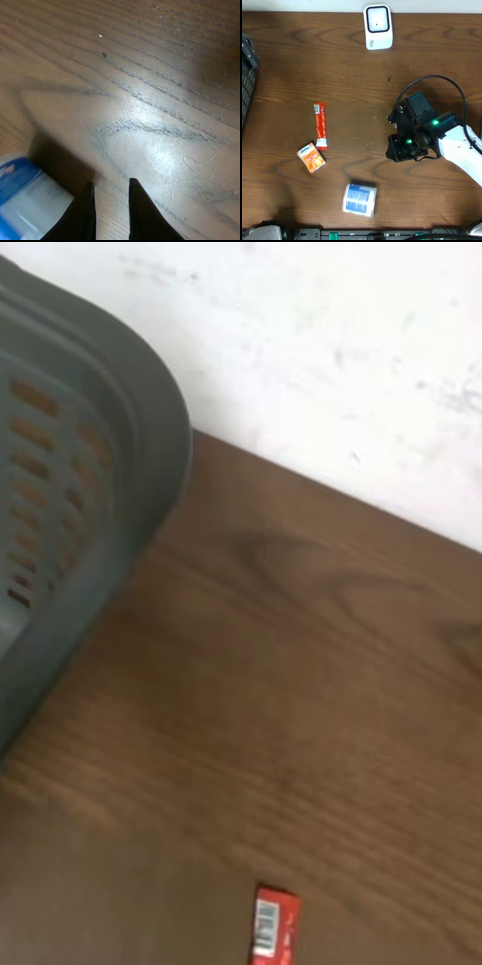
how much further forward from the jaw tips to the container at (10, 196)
7.1 centimetres ahead.
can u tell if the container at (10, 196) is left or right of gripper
Pretty sure it's left.
